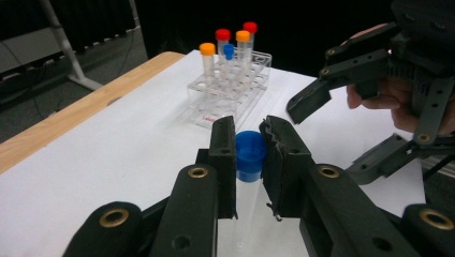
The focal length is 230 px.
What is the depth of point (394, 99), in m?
0.200
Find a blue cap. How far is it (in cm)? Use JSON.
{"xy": [250, 146], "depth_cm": 9.8}
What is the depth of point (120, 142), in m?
0.356
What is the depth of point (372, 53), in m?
0.185
